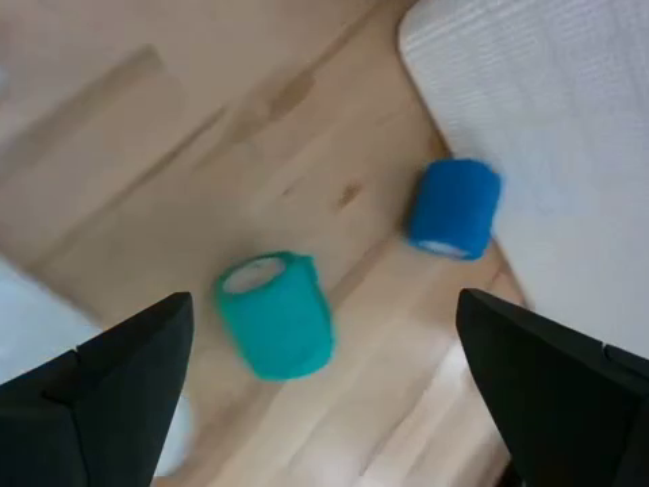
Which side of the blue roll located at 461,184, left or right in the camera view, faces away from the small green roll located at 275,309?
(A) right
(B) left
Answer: A
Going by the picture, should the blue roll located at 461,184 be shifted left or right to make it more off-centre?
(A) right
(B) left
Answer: A
